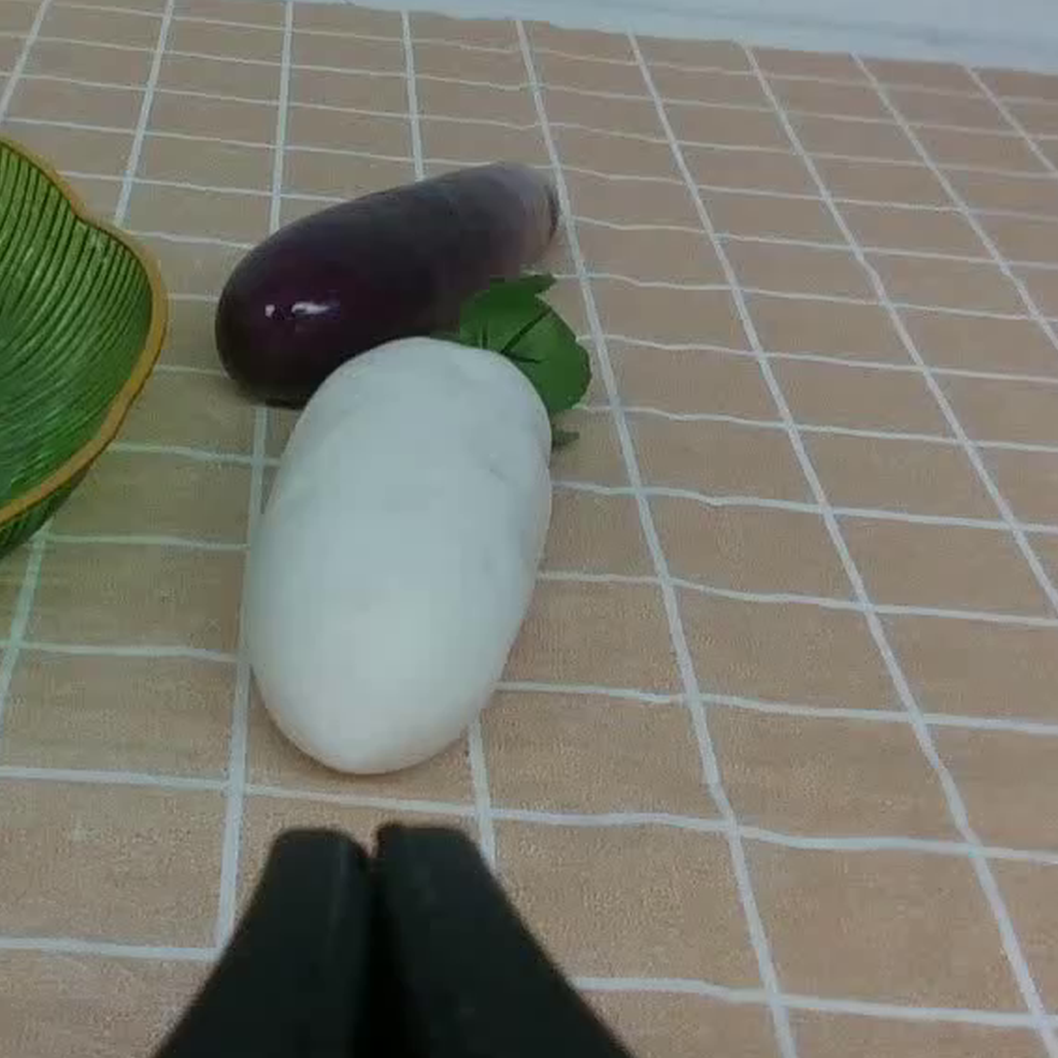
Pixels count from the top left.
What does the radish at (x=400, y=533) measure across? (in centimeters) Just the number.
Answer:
5.6
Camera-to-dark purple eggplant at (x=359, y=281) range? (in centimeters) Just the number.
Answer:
43.2
